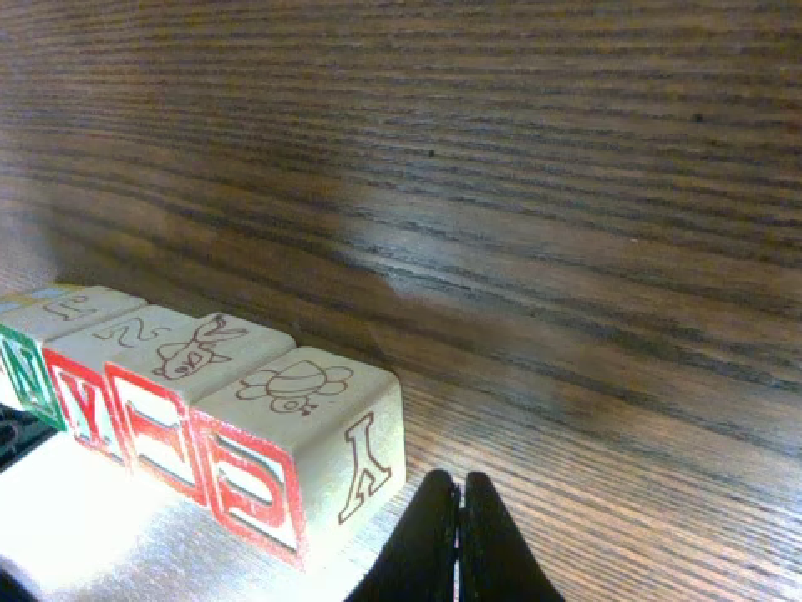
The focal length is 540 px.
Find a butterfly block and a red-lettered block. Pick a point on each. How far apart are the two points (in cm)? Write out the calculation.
Butterfly block: at (298, 428), depth: about 9.8 cm
Red-lettered block: at (79, 352), depth: about 12.6 cm
Gap in the image plane: about 6.1 cm
Depth gap = 12.6 - 9.8 = 2.8 cm
Total distance = sqrt(gap in the image plane^2 + depth gap^2) = sqrt(6.1^2 + 2.8^2) = 6.7 cm
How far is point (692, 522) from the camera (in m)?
0.092
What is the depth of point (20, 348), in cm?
13.9
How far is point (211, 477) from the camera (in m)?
0.110
